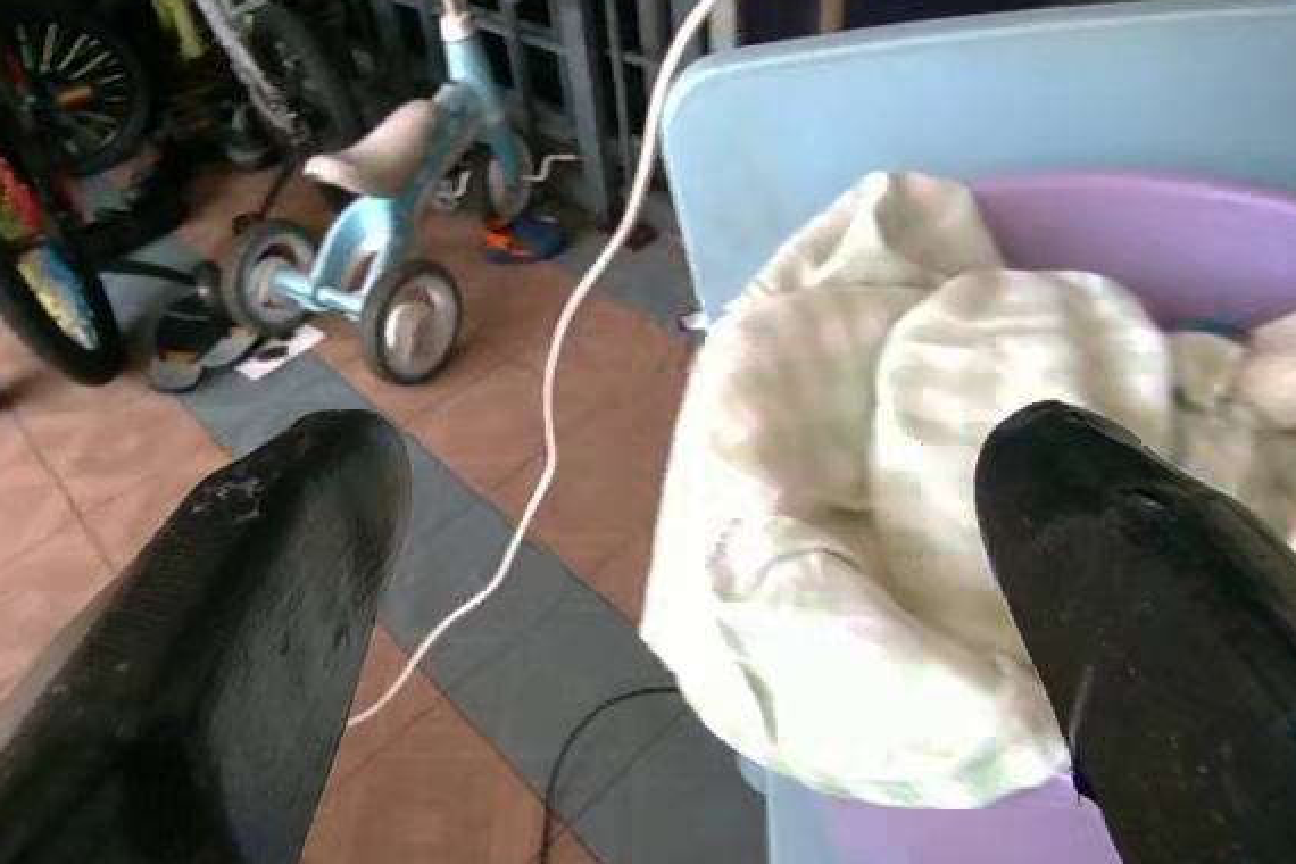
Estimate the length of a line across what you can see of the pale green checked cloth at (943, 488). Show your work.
Physical size ≈ 22.3 cm
Edge pixels: (707, 725), (1133, 299)
Size in pixels = sqrt((1133 - 707)^2 + (725 - 299)^2) = 602 px
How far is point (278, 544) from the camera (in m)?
0.070
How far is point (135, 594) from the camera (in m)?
0.063
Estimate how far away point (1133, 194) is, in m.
0.424
